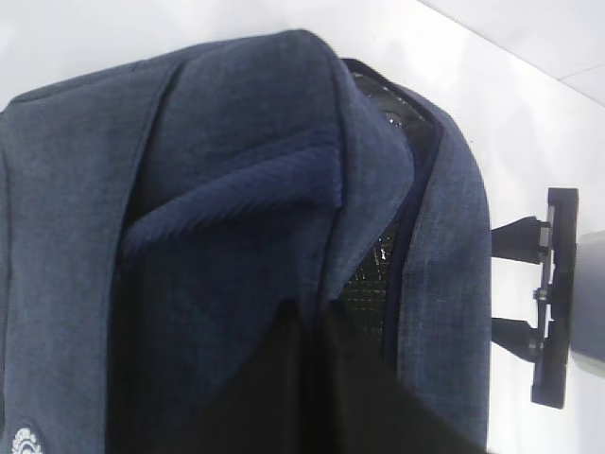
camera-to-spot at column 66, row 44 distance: 28.3 centimetres.
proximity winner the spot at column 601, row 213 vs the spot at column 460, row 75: The spot at column 460, row 75.
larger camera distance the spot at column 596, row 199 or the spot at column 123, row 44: The spot at column 596, row 199.
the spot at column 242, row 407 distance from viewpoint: 7.3 centimetres.
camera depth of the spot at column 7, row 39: 26.6 centimetres.
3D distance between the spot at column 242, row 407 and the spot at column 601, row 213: 70.8 centimetres.
